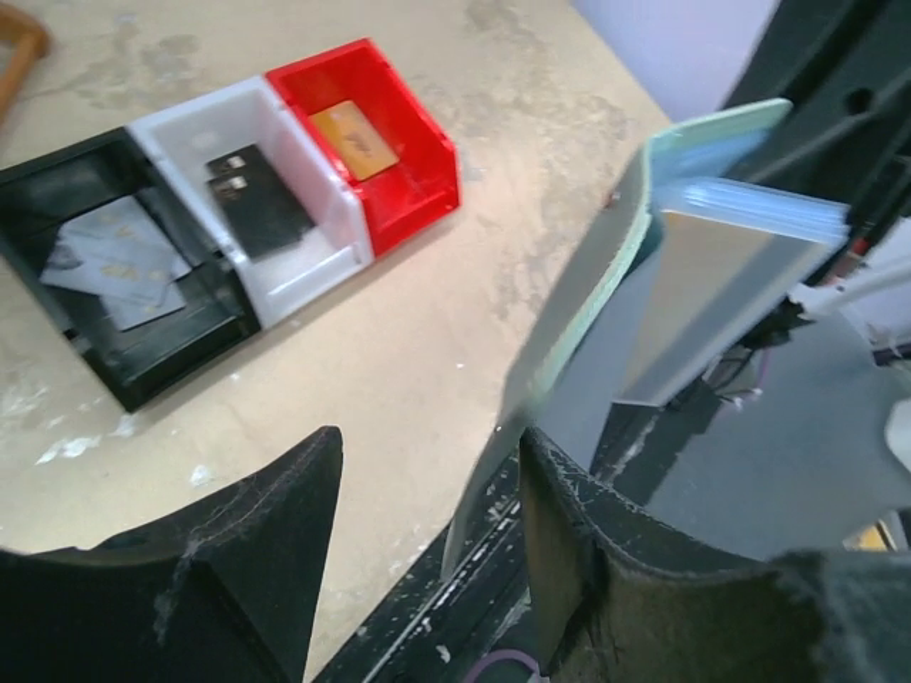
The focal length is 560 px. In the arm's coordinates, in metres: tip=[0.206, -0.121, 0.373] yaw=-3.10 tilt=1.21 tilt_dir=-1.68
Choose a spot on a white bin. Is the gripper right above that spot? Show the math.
White bin: pixel (204, 128)
Where the gripper would land: (295, 513)
Gap right in the picture ≈ -0.112 m
Gap up in the picture ≈ 0.312 m
Picture right, in the arm's axes = (cos(yaw), sin(yaw)) = (cos(-3.10), sin(-3.10)) = (-0.999, -0.042)
Picture up, in the arm's axes = (-sin(yaw), cos(yaw)) = (0.042, -0.999)
Move = gap right × picture right + gap up × picture up = -0.112 × (-0.999, -0.042) + 0.312 × (0.042, -0.999) = (0.125, -0.307) m
Goal = tip + move = (0.206, -0.121) + (0.125, -0.307) = (0.331, -0.428) m
Distance to move = √(0.125² + (-0.307)²) = 0.331 m
Lined up (within 0.02 m)? 0.331 ≥ 0.02, so no
